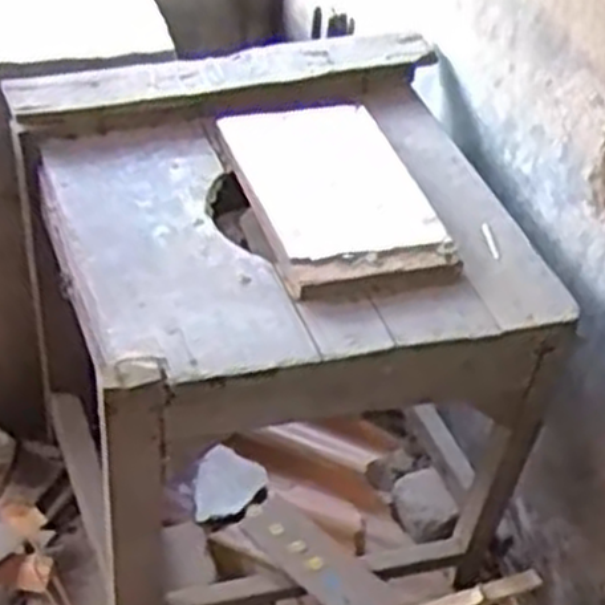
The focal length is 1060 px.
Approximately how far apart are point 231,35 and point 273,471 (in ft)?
1.988

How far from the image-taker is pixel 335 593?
1.118 m

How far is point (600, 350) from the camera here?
1000mm

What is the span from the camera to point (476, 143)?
1.154 meters

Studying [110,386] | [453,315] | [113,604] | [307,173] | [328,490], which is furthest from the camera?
[328,490]

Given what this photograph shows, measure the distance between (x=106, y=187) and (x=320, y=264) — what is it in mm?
223

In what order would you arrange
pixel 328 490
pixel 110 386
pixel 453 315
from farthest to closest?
pixel 328 490 → pixel 453 315 → pixel 110 386

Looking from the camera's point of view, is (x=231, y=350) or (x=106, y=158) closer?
(x=231, y=350)

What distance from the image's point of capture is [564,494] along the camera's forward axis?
1122mm

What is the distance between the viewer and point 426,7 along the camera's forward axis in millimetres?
1234

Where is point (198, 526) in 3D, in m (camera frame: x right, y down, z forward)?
(-0.122, 0.261, 1.221)

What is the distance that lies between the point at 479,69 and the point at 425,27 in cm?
11.4

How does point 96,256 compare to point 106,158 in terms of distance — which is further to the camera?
point 106,158

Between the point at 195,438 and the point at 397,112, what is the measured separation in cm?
44.5

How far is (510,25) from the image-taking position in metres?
1.073

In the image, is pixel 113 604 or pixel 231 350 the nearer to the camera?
pixel 231 350

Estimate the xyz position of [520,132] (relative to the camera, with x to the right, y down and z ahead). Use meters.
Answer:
(0.220, -0.169, 1.080)

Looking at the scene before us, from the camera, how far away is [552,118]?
1.031 m

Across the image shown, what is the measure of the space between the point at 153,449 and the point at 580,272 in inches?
17.05

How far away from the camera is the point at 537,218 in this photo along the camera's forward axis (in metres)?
1.073

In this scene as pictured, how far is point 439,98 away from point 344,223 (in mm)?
314

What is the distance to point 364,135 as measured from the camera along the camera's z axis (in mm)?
1092

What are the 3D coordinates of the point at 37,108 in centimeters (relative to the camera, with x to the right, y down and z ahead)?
(-25.4, -18.4, 106.3)
